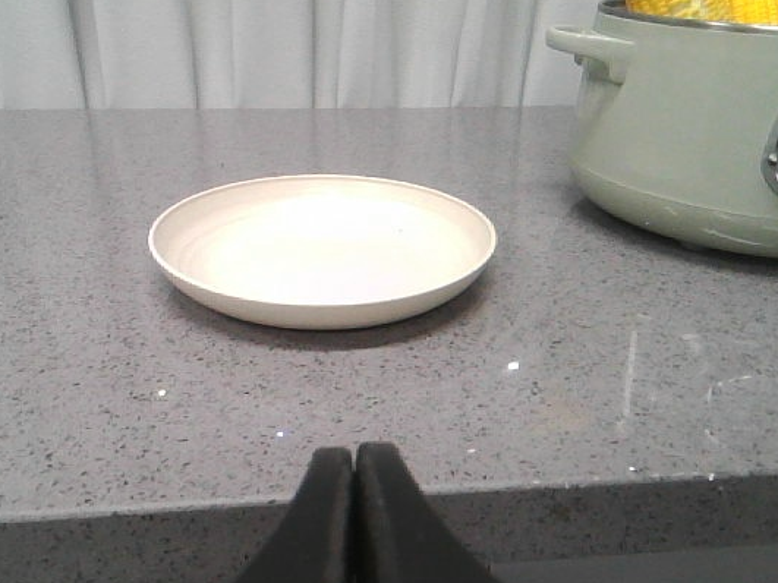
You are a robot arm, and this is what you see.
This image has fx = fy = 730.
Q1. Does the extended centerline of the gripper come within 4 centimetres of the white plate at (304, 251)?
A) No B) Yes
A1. A)

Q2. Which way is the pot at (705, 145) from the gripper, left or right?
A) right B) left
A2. A)

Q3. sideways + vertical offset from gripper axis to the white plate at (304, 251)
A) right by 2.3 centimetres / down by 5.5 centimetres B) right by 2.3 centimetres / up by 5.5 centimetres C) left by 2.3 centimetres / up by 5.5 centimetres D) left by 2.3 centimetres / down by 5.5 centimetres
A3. D)

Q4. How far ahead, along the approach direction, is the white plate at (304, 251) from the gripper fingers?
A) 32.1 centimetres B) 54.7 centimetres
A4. A)

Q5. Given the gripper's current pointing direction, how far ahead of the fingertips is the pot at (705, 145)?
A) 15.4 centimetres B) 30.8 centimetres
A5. B)

